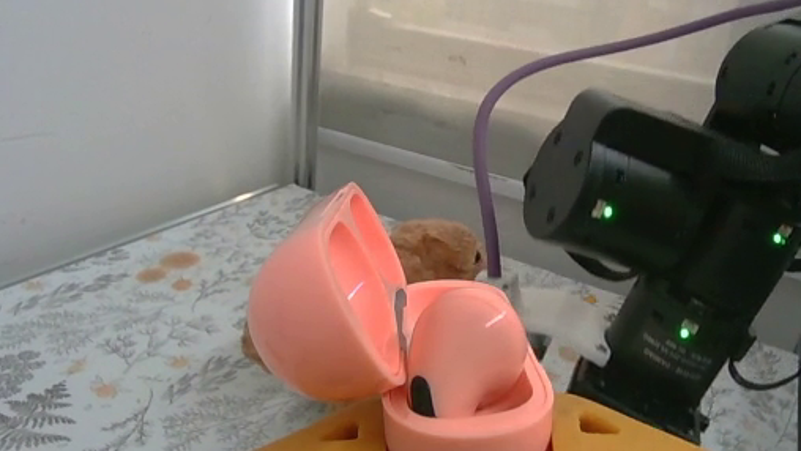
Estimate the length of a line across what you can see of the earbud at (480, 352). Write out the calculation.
Physical size ≈ 1.5 cm
Endpoints: (407, 352), (527, 352)
Apparent size = 527 - 407 = 120 px
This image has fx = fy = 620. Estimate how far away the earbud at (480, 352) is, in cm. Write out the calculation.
Depth = focal length * physical size / apparent size = 620 * 1.5 / 120 = 7.8 cm
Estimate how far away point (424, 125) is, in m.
0.94
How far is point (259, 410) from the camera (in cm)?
48.6
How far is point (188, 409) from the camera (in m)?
0.48
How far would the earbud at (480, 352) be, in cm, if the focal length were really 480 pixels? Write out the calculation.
Depth = focal length * physical size / apparent size = 480 * 1.5 / 120 = 6.0 cm
